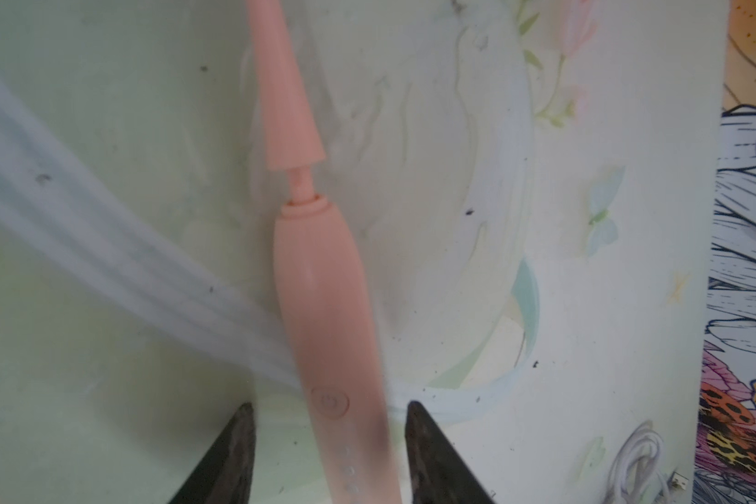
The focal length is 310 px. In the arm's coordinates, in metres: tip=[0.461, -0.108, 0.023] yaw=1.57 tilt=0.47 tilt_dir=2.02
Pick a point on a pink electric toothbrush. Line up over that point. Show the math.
Pink electric toothbrush: at (335, 328)
Where the gripper would land: (333, 422)
Gap right in the image ≈ -0.003 m
Gap up in the image ≈ 0.035 m
Image right, in the arm's axes = (cos(yaw), sin(yaw)) = (cos(1.57), sin(1.57)) = (0.001, 1.000)
Image up, in the arm's axes = (-sin(yaw), cos(yaw)) = (-1.000, 0.001)
Move = gap right × image right + gap up × image up = -0.003 × (0.001, 1.000) + 0.035 × (-1.000, 0.001) = (-0.035, -0.003) m
Goal = tip + move = (0.461, -0.108) + (-0.035, -0.003) = (0.426, -0.111) m
Length of the move = √((-0.035)² + (-0.003)²) = 0.035 m
Lined up to begin with (within 0.02 m)? 0.035 ≥ 0.02, so no
